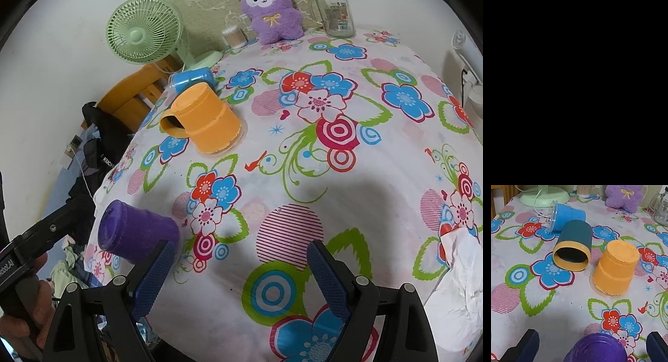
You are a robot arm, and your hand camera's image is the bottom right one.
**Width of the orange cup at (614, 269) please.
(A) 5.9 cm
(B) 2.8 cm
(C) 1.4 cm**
(A) 5.9 cm

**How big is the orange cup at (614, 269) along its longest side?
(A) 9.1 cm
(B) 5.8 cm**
(A) 9.1 cm

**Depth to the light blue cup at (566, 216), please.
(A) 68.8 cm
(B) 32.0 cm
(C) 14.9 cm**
(B) 32.0 cm

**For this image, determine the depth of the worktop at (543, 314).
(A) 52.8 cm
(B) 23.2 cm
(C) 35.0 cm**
(B) 23.2 cm

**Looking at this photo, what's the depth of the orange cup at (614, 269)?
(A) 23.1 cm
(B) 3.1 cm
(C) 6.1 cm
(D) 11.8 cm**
(A) 23.1 cm

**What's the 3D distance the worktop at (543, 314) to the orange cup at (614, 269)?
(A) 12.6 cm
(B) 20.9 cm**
(A) 12.6 cm

